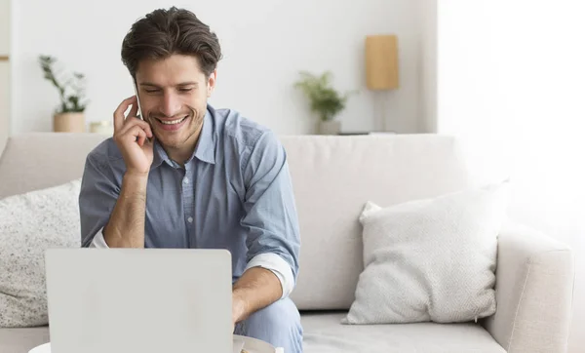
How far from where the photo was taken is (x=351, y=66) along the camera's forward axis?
4.25 m

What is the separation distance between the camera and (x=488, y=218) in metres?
2.46

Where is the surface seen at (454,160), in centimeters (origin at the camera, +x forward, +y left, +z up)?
(277, -55, 5)

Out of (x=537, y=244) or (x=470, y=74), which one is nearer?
(x=537, y=244)

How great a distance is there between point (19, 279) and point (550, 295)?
147 centimetres

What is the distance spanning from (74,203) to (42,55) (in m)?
2.04

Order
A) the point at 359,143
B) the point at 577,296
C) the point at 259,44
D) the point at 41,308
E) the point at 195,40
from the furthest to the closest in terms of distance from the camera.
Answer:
the point at 259,44
the point at 577,296
the point at 359,143
the point at 41,308
the point at 195,40

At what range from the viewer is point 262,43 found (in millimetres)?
4230

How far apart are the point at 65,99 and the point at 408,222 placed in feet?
7.94

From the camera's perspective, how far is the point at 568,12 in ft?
11.4

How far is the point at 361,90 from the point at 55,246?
7.35 feet

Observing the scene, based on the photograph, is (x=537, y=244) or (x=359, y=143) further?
(x=359, y=143)

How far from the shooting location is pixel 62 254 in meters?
1.22

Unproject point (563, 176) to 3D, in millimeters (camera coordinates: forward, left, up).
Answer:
(3506, -1157, 2)

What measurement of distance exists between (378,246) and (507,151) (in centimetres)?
130

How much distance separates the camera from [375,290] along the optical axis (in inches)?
95.3

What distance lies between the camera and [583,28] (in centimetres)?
348

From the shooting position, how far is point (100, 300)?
1212 mm

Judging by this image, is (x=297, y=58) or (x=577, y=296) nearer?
(x=577, y=296)

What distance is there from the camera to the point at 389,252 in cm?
246

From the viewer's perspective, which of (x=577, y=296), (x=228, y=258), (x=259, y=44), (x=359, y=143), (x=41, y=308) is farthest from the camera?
(x=259, y=44)

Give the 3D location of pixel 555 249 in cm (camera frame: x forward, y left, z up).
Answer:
(217, -69, -19)

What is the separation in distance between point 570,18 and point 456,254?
1578mm
